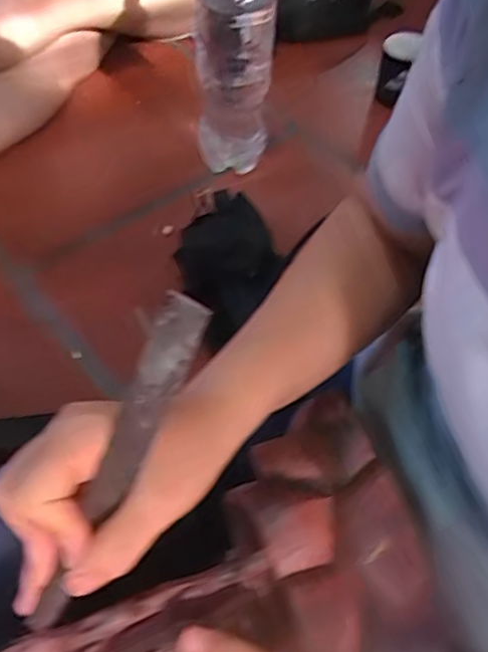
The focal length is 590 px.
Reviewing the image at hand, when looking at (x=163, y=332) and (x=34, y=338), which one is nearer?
(x=163, y=332)

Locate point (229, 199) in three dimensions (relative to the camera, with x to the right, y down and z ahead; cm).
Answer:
(-1.9, -16.6, 77.3)

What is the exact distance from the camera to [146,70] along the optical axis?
105.9 cm

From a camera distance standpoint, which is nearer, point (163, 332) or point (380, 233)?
point (163, 332)

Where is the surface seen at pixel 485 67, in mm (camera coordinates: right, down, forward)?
(97, -103, 234)

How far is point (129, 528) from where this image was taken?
26.5 cm

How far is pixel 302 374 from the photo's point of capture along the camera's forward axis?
1.141 ft

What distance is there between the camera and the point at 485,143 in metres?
0.242

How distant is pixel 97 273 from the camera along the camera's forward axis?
0.770 m

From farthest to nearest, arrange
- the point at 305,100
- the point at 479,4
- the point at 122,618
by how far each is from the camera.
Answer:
the point at 305,100, the point at 122,618, the point at 479,4

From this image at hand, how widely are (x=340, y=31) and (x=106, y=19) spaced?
1.636 ft

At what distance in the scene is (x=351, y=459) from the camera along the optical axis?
13.71 inches

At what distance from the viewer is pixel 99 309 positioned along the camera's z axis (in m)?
0.727

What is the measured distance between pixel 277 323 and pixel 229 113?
591mm

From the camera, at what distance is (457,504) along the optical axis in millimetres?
325

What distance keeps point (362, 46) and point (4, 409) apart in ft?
2.959

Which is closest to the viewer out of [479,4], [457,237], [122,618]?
[479,4]

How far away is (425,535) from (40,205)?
776mm

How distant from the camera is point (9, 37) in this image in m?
0.874

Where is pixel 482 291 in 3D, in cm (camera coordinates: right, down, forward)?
(10.5, -1.5, 25.7)

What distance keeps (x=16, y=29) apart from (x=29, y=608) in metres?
0.848

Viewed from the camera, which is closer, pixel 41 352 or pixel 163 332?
pixel 163 332

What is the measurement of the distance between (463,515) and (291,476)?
0.096 meters
